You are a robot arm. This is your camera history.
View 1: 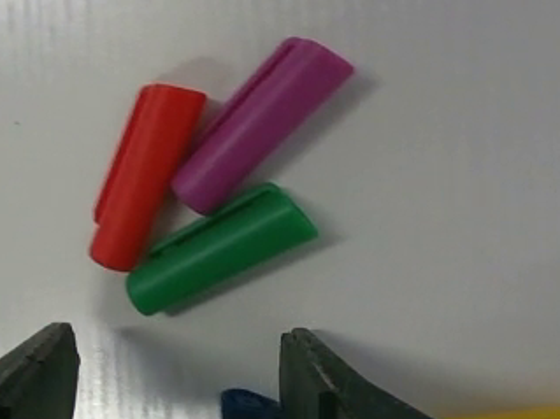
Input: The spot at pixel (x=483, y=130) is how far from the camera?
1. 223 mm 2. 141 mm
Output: 2
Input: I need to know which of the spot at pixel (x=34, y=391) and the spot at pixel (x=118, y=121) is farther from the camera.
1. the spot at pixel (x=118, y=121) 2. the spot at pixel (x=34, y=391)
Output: 1
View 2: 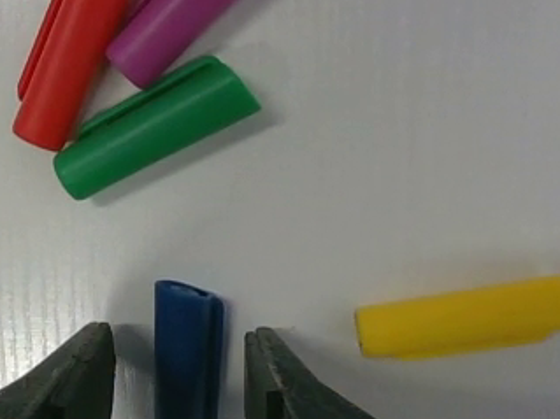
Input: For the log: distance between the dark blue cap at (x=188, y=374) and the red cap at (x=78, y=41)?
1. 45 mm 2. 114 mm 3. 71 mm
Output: 3
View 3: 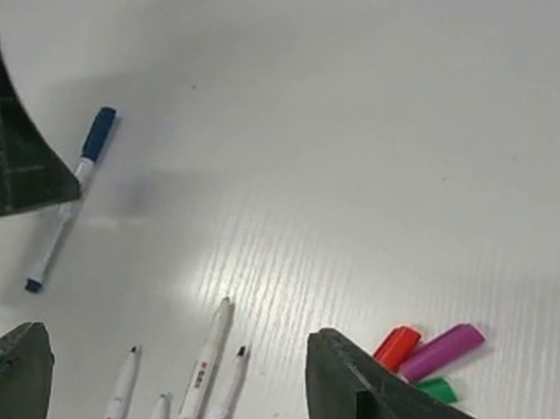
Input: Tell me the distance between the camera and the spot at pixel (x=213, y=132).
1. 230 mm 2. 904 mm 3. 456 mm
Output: 3
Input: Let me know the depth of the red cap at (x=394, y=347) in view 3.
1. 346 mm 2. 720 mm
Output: 1
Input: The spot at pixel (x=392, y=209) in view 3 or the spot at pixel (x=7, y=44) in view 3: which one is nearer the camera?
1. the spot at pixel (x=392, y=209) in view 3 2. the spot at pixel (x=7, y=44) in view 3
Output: 1
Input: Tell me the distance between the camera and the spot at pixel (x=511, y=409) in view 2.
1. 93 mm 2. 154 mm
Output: 2
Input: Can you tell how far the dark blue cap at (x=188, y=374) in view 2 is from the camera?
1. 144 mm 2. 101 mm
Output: 1
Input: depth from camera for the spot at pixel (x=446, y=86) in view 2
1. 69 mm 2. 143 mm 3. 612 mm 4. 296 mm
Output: 2
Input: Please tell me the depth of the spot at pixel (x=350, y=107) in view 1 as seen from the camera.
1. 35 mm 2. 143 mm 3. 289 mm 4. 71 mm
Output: 2
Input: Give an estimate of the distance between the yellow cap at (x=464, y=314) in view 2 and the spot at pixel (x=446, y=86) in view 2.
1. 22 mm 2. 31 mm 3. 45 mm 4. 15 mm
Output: 3
